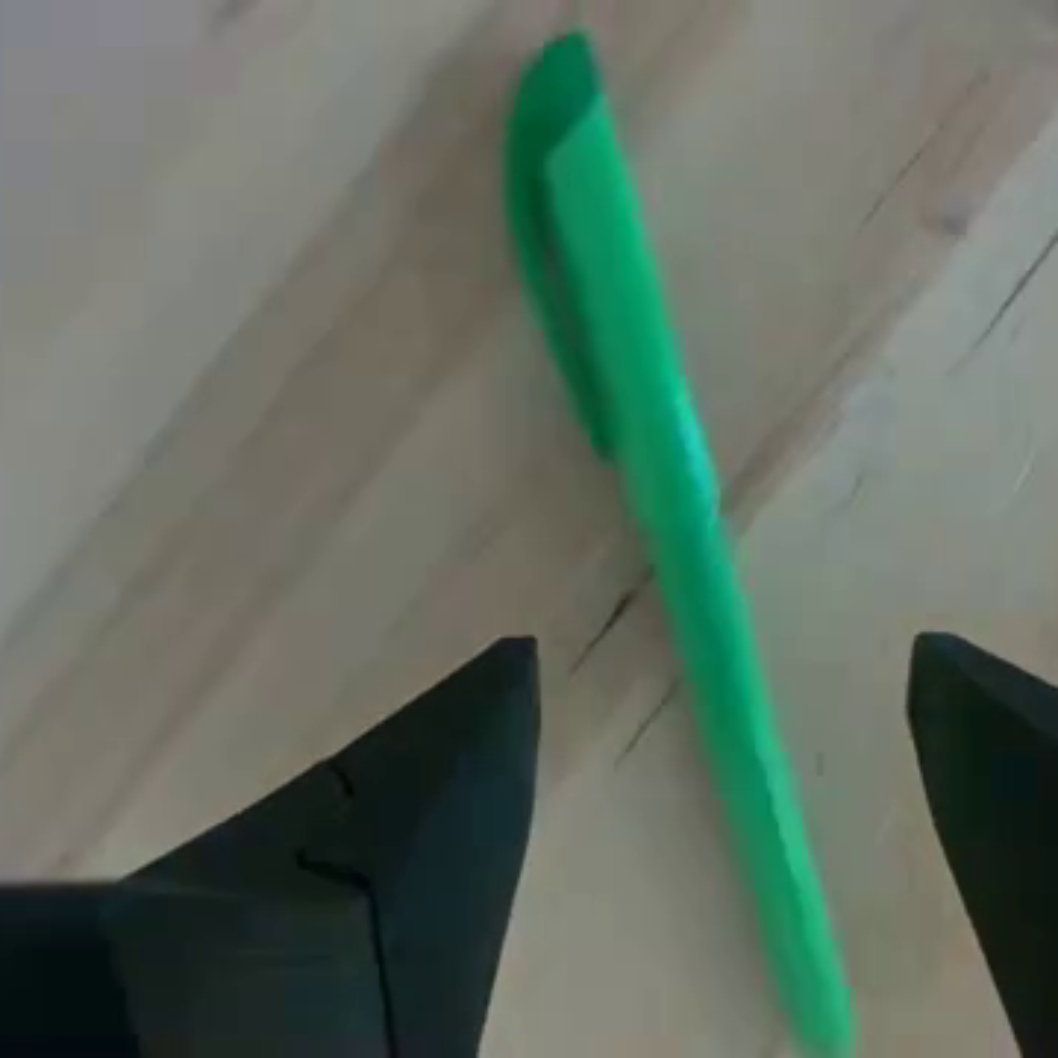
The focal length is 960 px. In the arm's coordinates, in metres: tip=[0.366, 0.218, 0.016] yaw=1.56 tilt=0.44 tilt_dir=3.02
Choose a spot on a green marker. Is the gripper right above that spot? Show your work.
Green marker: at (662, 501)
Where the gripper would land: (727, 677)
Offset right in the picture ≈ -0.008 m
Offset up in the picture ≈ 0.023 m
Picture right, in the arm's axes = (cos(yaw), sin(yaw)) = (cos(1.56), sin(1.56)) = (0.011, 1.000)
Picture up, in the arm's axes = (-sin(yaw), cos(yaw)) = (-1.000, 0.011)
Move = offset right * picture right + offset up * picture up = -0.008 * (0.011, 1.000) + 0.023 * (-1.000, 0.011) = (-0.023, -0.008) m
Target = tip + move = (0.366, 0.218) + (-0.023, -0.008) = (0.343, 0.210) m
Distance to move = sqrt((-0.023)^2 + (-0.008)^2) = 0.024 m
Lined up (within 0.02 m)? 0.024 >= 0.02, so no
